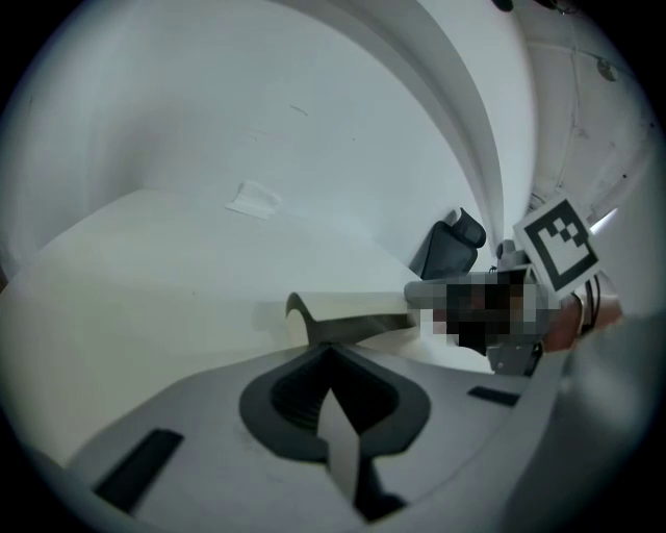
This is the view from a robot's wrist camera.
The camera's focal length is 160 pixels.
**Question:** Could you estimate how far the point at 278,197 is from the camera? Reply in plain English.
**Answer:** 39.9cm, roughly.

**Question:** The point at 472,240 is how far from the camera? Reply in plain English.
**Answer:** That's 85.8cm.

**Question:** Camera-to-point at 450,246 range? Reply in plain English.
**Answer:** I'd estimate 86.7cm.

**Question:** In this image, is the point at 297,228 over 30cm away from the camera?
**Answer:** Yes.

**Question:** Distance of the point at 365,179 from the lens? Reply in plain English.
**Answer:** 48.0cm or so.

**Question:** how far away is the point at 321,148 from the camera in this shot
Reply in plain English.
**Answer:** Estimated at 36.9cm.

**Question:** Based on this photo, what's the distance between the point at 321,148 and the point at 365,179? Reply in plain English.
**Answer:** Somewhere around 18.3cm.

